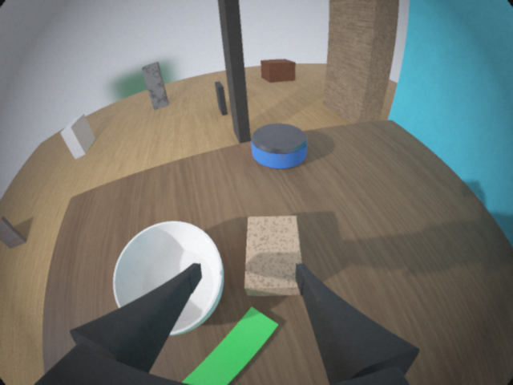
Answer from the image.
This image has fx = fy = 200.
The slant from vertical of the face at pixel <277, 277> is 90°.
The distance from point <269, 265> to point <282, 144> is 167 millimetres.
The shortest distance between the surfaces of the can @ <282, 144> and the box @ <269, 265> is 100 millimetres.
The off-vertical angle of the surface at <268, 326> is 90°.
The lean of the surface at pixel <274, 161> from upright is 0°.
